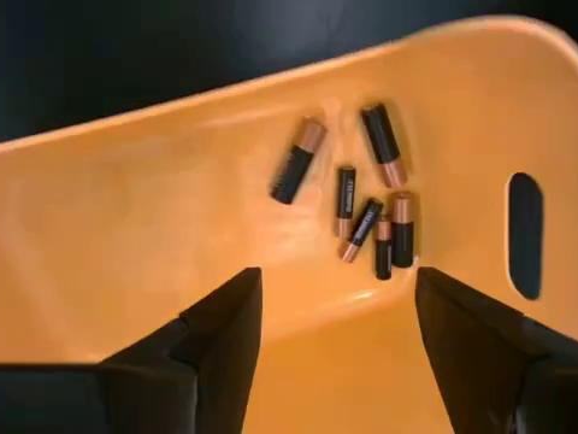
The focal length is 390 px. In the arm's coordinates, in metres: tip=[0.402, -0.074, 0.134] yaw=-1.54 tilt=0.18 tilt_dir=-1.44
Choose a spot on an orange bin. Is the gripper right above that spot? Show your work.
Orange bin: pixel (151, 217)
Where the gripper would land: (283, 185)
Error right in the picture ≈ -0.073 m
Error up in the picture ≈ -0.018 m
Picture right, in the arm's axes = (cos(yaw), sin(yaw)) = (cos(-1.54), sin(-1.54)) = (0.031, -1.000)
Picture up, in the arm's axes = (-sin(yaw), cos(yaw)) = (1.000, 0.031)
Move = error right * picture right + error up * picture up = -0.073 * (0.031, -1.000) + (-0.018) * (1.000, 0.031) = (-0.020, 0.072) m
New position = tip + move = (0.402, -0.074) + (-0.020, 0.072) = (0.382, -0.002) m
Length of the move = sqrt((-0.020)^2 + 0.072^2) = 0.075 m
Lined up (within 0.02 m)? 0.075 >= 0.02, so no
